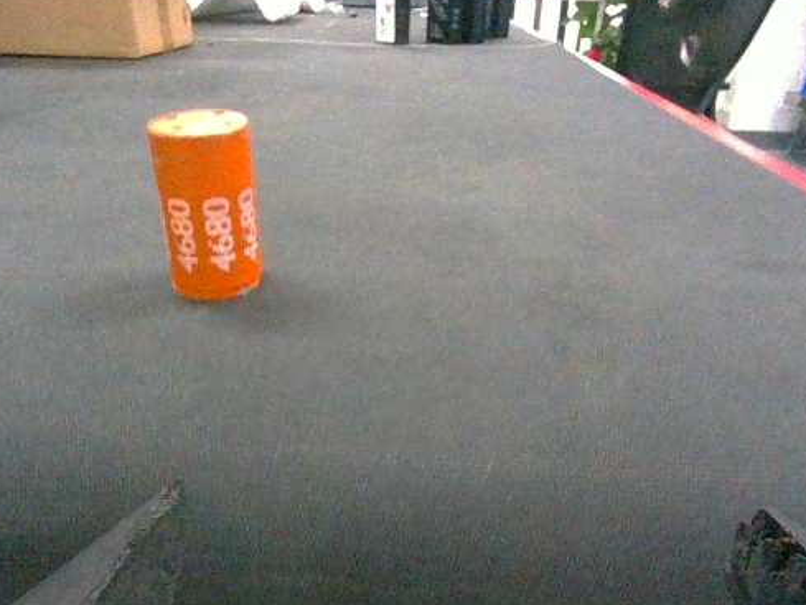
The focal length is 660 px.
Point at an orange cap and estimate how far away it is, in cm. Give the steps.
Pixel: (198, 147)
Edges: (195, 111), (226, 298)
Apparent size = √((226 - 195)² + (298 - 111)²) = 190 px
Actual size ≈ 8.7 cm
Depth = focal length · actual size / apparent size = 660 · 8.7 / 190 = 30.2 cm
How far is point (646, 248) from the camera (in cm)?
39.6
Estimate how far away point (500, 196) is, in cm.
47.9
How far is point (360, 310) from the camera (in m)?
0.318
